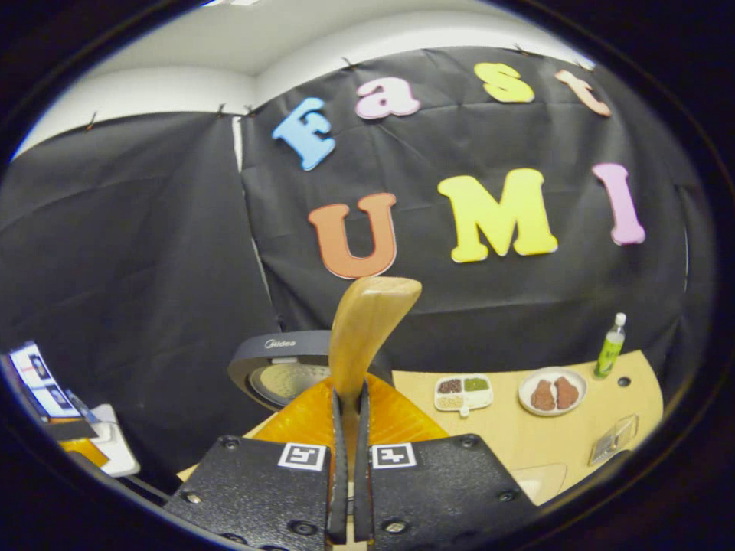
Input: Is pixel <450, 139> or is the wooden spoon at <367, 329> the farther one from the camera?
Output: Looks like pixel <450, 139>.
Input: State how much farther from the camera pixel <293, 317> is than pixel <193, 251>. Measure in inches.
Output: My estimate is 8.6 inches.
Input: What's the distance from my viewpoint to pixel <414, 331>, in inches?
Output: It's roughly 32.8 inches from the lens.
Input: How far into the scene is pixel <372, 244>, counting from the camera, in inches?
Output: Estimated at 32.2 inches.
